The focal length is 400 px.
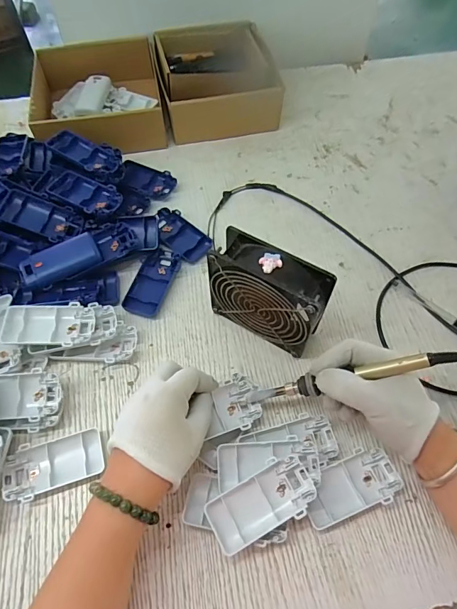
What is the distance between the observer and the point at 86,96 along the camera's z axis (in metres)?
0.64

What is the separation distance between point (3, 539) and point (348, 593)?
1.030ft

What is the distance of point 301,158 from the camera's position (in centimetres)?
59.8

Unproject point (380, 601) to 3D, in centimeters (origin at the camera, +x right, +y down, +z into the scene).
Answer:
(13.0, 25.5, 33.9)

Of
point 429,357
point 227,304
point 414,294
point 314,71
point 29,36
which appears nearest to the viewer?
point 429,357

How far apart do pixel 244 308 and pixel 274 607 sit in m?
0.27

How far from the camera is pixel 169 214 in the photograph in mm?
541

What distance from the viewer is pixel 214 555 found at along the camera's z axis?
35.7cm

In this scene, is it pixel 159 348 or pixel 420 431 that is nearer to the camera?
pixel 420 431

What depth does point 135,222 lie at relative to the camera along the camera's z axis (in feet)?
1.65

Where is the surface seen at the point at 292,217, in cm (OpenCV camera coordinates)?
(8.7, -12.0, 54.5)

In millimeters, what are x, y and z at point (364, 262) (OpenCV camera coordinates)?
(173, -53, 504)

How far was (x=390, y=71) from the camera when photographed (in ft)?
2.23

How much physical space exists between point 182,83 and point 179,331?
38.6cm

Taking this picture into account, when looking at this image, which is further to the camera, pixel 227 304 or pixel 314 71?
pixel 314 71

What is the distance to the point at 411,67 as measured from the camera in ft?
2.24

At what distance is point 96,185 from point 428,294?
1.439 ft

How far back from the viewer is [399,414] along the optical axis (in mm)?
339

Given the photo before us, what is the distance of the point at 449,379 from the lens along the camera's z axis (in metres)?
0.43

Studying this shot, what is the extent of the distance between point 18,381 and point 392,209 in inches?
20.15

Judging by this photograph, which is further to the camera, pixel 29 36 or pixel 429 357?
pixel 29 36

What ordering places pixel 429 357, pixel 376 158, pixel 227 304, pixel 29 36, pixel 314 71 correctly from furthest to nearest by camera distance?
pixel 29 36 → pixel 314 71 → pixel 376 158 → pixel 227 304 → pixel 429 357

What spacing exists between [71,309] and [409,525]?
404 millimetres
